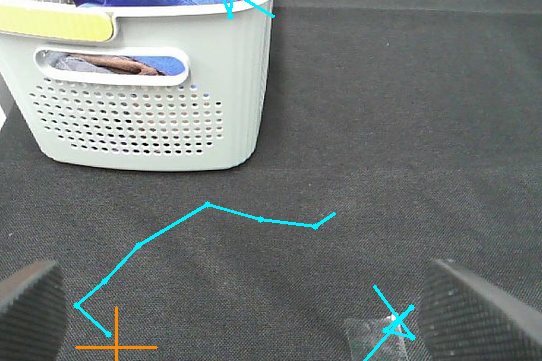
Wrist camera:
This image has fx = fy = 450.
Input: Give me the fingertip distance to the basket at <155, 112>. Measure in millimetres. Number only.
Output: 305
